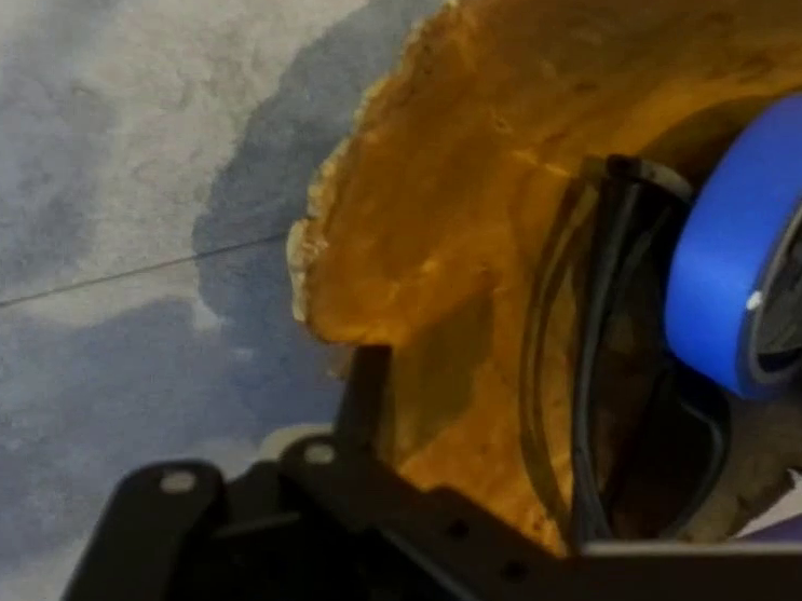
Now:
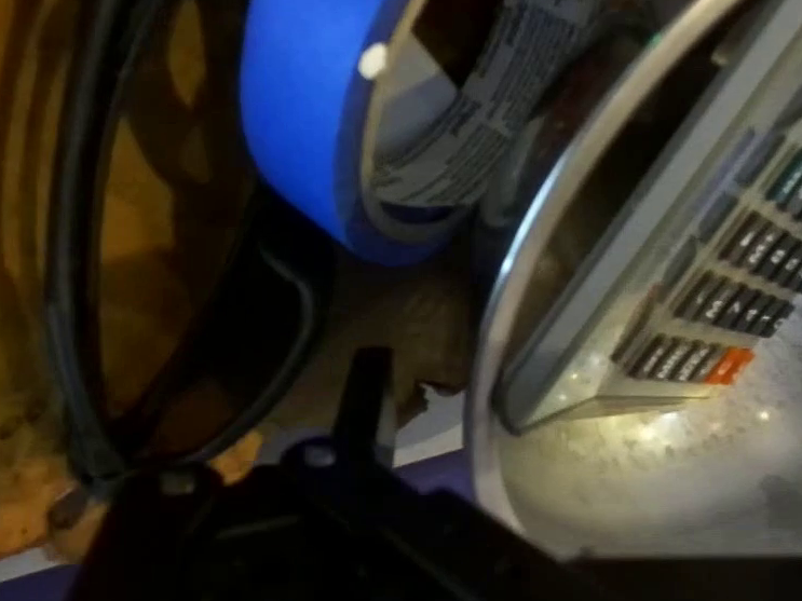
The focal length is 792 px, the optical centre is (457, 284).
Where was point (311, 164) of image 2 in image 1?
[717, 347]
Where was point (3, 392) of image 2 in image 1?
[533, 501]
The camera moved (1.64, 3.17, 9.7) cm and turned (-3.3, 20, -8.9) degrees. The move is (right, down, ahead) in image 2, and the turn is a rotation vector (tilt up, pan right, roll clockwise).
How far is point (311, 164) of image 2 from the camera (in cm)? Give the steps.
In image 1: (717, 347)
Lens distortion: small
Corrected for the turn = (717, 347) rotated by (3.3, -20, 8.9) degrees = (424, 316)
Shift in y = 316 - 164 = 152 px
Pixels from centre = 316 - 284 = 32 px
Depth = (focal length × move down - pixels from centre × move ahead) / shift = (792 × 3.17 - 32 × 9.7) / 152 = (2510.64 - 310.4) / 152 = 2200.24 / 152 = 14.5 cm
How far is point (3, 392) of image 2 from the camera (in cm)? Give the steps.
In image 1: (533, 501)
Lens distortion: small
Corrected for the turn = (533, 501) rotated by (3.3, -20, 8.9) degrees = (221, 446)
Shift in x = 221 - 3 = 218 px
Pixels from centre = 221 - 457 = -236 px
Depth = (focal length × move right - pixels from centre × move ahead) / shift = (792 × 1.64 - (-236) × 9.7) / 218 = (1298.88 - (-2289.2)) / 218 = 3588.08 / 218 = 16.5 cm
